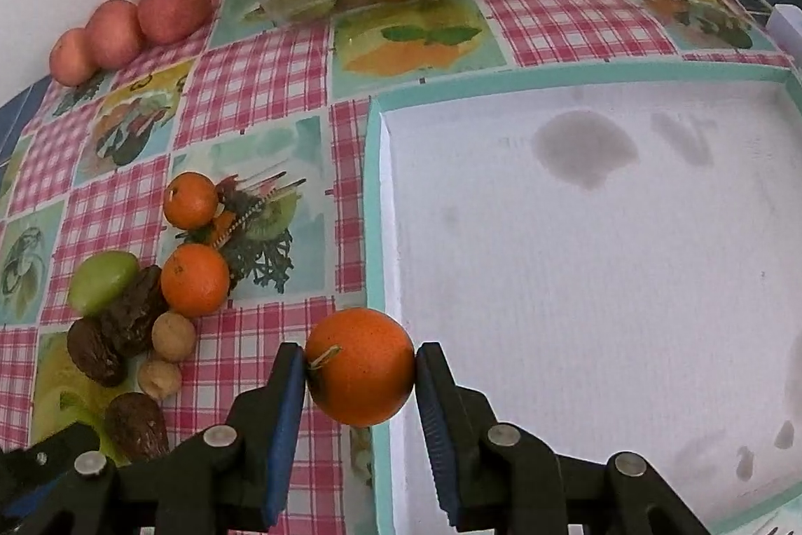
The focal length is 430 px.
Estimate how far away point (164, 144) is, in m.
0.300
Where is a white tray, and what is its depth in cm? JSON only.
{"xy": [639, 254], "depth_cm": 17.4}
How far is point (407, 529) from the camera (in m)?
0.155
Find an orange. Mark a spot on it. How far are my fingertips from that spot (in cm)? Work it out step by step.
Where the fingertips would meet: pixel (358, 363), depth ≈ 12.9 cm
Orange: pixel (363, 378), depth ≈ 11.2 cm
Forward = object depth - fingertip depth = 11.2 - 12.9 = -1.7 cm
Right of the fingertips ≈ 0.1 cm
Down from the fingertips ≈ -0.1 cm
Straight-line distance = √(forward² + right² + down²) = √((-1.7)² + 0.1² + (-0.1)²) = 1.7 cm
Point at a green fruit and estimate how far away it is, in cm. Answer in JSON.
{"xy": [106, 273], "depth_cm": 22.8}
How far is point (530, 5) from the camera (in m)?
0.266
